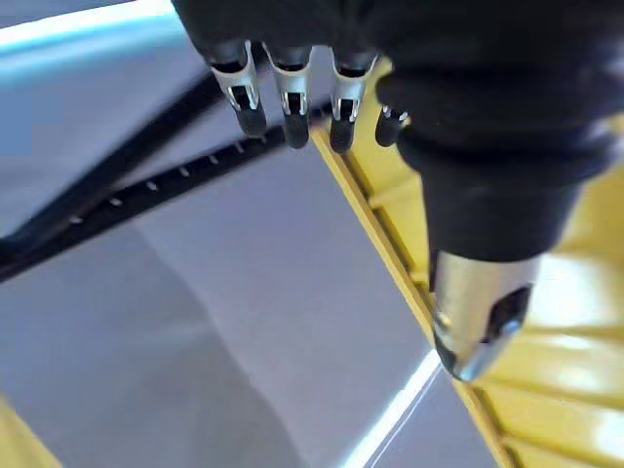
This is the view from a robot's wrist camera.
- When you look at this photo, can you tell me which of the two, the surface at (x=448, y=232) or the surface at (x=466, y=368), is positioned farther away from the camera that took it?
[A] the surface at (x=466, y=368)
[B] the surface at (x=448, y=232)
- [A]
- Is the surface at (x=9, y=77) or is the surface at (x=596, y=83) the farther one from the camera?
[A] the surface at (x=596, y=83)
[B] the surface at (x=9, y=77)
- [B]
- Okay, the surface at (x=238, y=344) versus the surface at (x=466, y=303): which one's closer to the camera?
[A] the surface at (x=466, y=303)
[B] the surface at (x=238, y=344)
- [A]
- the depth at the surface at (x=455, y=131)?
[A] 3 centimetres
[B] 5 centimetres
- [B]
